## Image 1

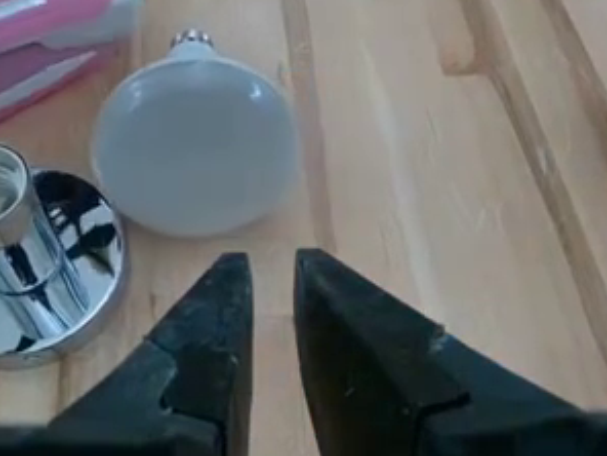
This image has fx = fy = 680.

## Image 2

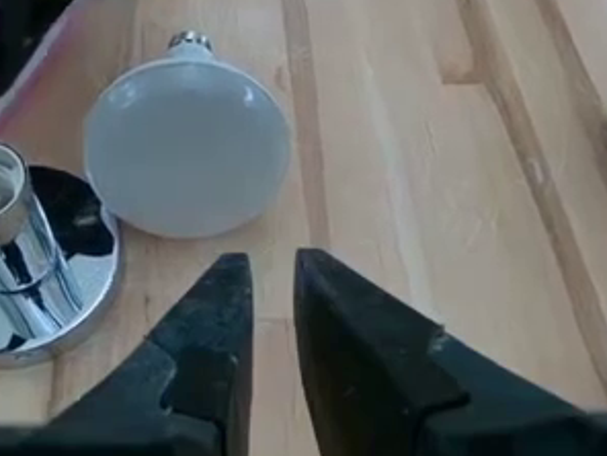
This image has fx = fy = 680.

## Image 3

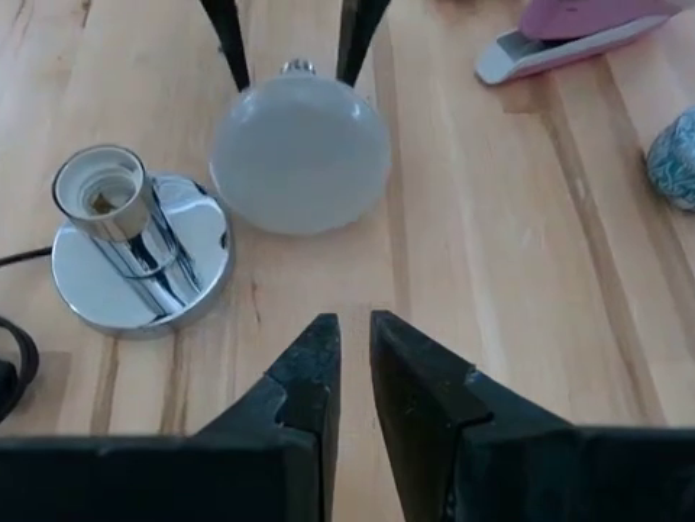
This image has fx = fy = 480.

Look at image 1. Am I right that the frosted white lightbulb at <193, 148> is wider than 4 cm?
yep

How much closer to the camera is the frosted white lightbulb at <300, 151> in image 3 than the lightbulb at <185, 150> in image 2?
6.4 cm

